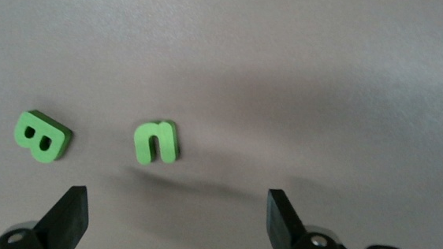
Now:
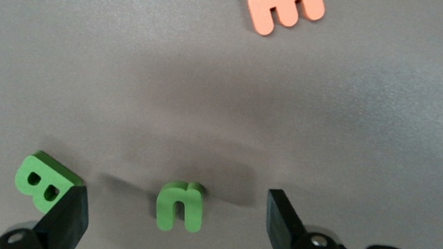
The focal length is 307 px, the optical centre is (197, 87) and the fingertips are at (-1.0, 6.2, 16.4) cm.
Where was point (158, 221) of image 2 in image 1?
[137, 156]
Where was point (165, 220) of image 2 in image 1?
[144, 155]
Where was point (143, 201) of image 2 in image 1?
[124, 143]
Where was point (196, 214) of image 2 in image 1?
[169, 144]
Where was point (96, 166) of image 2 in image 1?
[82, 116]
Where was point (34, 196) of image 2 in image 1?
[31, 148]
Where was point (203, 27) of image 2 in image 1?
out of view
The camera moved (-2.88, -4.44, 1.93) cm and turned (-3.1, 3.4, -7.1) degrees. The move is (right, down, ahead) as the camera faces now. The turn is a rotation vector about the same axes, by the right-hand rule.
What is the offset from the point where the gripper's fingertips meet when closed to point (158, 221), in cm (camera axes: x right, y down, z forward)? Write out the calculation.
Same point in image 1: (137, 156)
Lens distortion: small
Corrected for the turn = (137, 156) rotated by (3.1, -3.4, 7.1) degrees = (111, 131)
Shift in y = 131 − 221 = -90 px
Pixels from centre = 131 − 87 = 44 px
Depth = (focal length × move down − pixels from centre × move ahead) ÷ shift = (307 × (-4.44) − 44 × 1.93) ÷ (-90) = (-1363.08 − 84.92) ÷ (-90) = -1448 ÷ (-90) = 16.1 cm
Right of the camera = (x − centre x) × depth ÷ focal length = (158 − 197) × 16.1 ÷ 307 = -2.0 cm
Down from the camera = (y − centre y) × depth ÷ focal length = (221 − 87) × 16.1 ÷ 307 = 7.0 cm
From the fingertips = (right, down, depth) − fingertips = (-2.0, 7.0, 16.1) − (-1.0, 6.2, 16.4) = (-1.0, 0.8, -0.3) cm
Between the fingers? yes
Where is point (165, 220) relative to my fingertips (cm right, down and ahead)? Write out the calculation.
Same point in image 1: (144, 155)
Lens distortion: small
Corrected for the turn = (144, 155) rotated by (3.1, -3.4, 7.1) degrees = (119, 130)
Shift in y = 130 − 220 = -90 px
Pixels from centre = 130 − 87 = 43 px
Depth = (focal length × move down − pixels from centre × move ahead) ÷ shift = (307 × (-4.44) − 43 × 1.93) ÷ (-90) = (-1363.08 − 82.99) ÷ (-90) = -1446.07 ÷ (-90) = 16.1 cm
Right of the camera = (x − centre x) × depth ÷ focal length = (165 − 197) × 16.1 ÷ 307 = -1.7 cm
Down from the camera = (y − centre y) × depth ÷ focal length = (220 − 87) × 16.1 ÷ 307 = 7.0 cm
From the fingertips = (right, down, depth) − fingertips = (-1.7, 7.0, 16.1) − (-1.0, 6.2, 16.4) = (-0.7, 0.8, -0.3) cm
Between the fingers? yes
